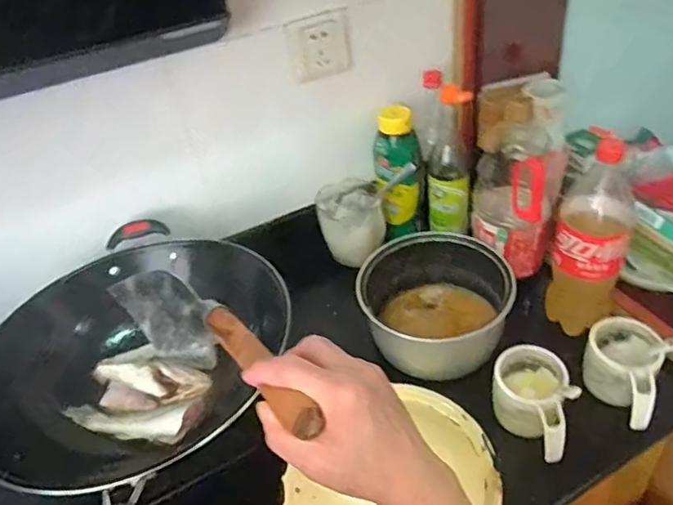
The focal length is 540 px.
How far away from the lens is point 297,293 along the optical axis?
104.9 centimetres

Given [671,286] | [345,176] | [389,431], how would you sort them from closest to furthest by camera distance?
[389,431] → [671,286] → [345,176]

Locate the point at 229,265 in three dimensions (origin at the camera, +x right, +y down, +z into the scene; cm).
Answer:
(-13.4, 1.6, 68.0)

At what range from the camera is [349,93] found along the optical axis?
2.681 ft

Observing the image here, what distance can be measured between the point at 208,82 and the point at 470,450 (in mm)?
602

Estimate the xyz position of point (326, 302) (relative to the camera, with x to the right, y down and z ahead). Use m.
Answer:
(-0.019, 0.098, 1.049)

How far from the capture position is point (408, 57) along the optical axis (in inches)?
32.55

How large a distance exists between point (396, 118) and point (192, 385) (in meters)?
0.476

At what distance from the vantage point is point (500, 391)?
64.1 centimetres

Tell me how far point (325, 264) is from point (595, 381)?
53.7 cm

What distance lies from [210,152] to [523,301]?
1.786 ft

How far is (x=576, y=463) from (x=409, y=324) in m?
0.290

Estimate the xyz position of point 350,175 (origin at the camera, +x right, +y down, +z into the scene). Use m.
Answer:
(0.025, -0.131, 0.908)

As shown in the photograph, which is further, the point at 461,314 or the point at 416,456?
the point at 461,314

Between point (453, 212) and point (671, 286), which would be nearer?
point (671, 286)

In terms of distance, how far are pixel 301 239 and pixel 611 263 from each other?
569 millimetres

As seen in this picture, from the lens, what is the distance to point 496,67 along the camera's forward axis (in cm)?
87.2

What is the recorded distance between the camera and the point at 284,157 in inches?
32.92

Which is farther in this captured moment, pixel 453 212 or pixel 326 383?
pixel 453 212

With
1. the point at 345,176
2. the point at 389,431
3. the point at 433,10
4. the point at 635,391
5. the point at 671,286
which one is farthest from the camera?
the point at 345,176

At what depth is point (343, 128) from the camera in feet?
2.782

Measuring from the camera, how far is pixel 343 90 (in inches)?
31.89

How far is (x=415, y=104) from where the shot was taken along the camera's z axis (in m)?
0.862
